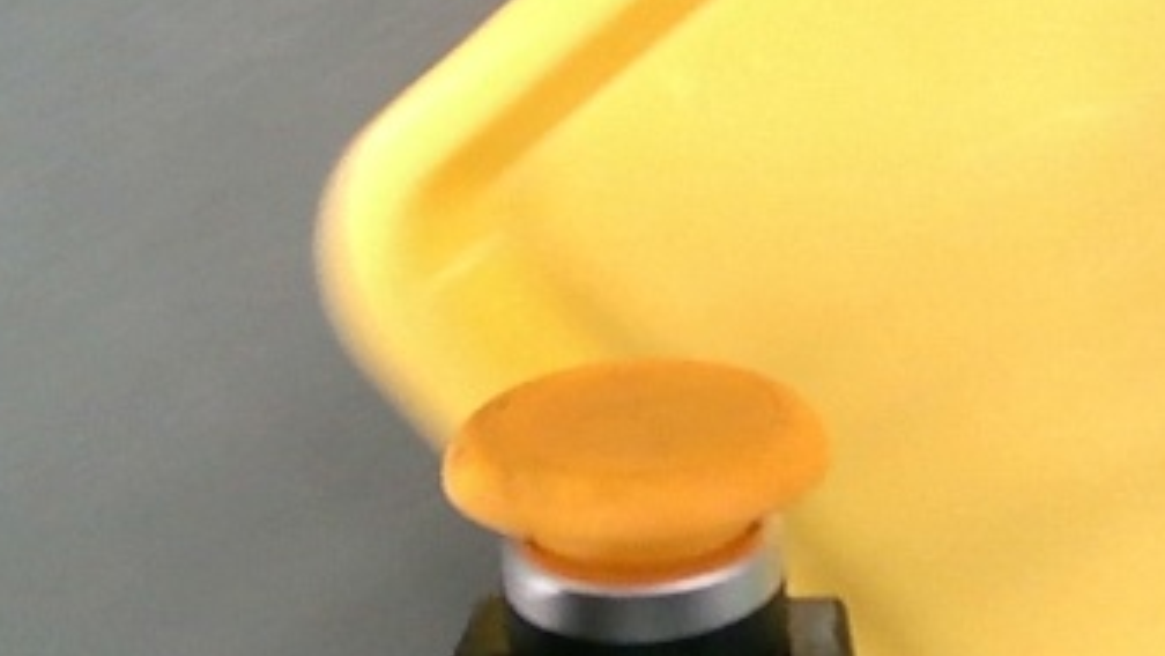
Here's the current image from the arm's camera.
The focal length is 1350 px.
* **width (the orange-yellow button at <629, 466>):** 4 cm.
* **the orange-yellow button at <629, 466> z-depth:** 14 cm.
